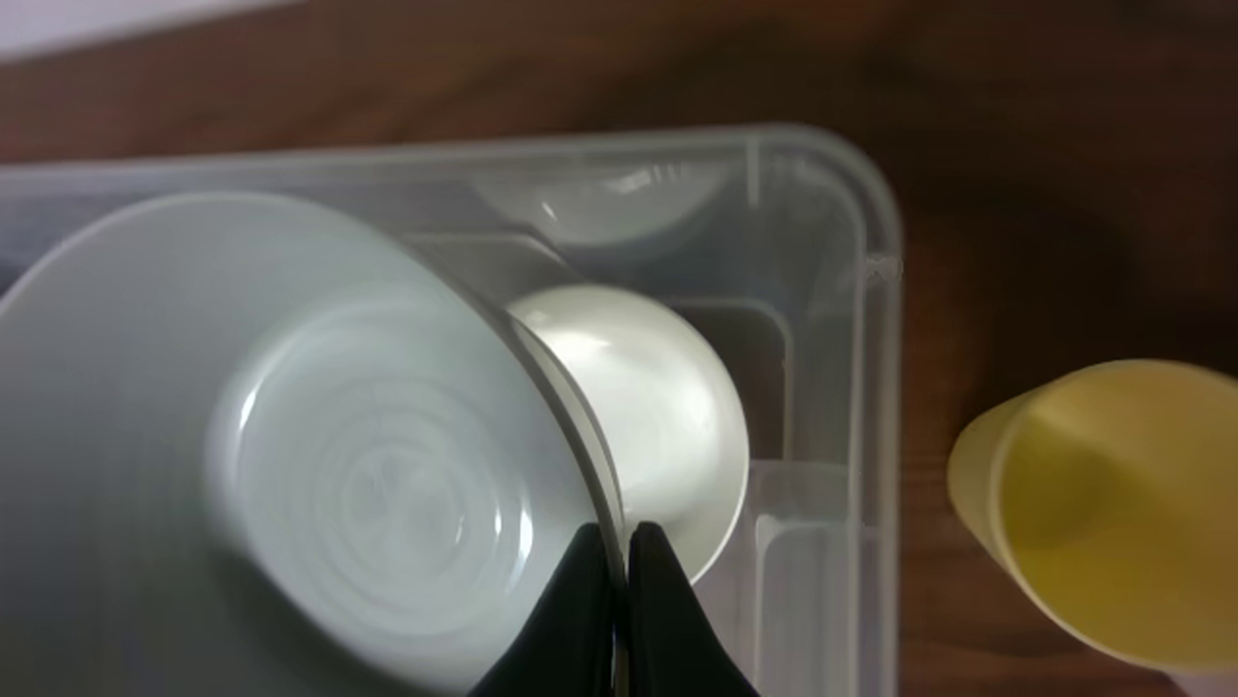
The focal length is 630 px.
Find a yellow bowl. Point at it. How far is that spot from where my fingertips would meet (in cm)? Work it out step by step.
Where the fingertips would meet: pixel (612, 576), depth ~ 9.5 cm
Yellow bowl: pixel (1093, 465), depth ~ 22.1 cm
Forward = object depth - fingertip depth = 22.1 - 9.5 = 12.6 cm
Right of the fingertips ~ 17.1 cm
Down from the fingertips ~ 0.8 cm
Straight-line distance = sqrt(forward**2 + right**2 + down**2) = sqrt(12.6**2 + 17.1**2 + 0.8**2) = 21.3 cm
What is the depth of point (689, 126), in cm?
29.1
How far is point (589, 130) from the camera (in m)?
0.30
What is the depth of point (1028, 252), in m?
0.25
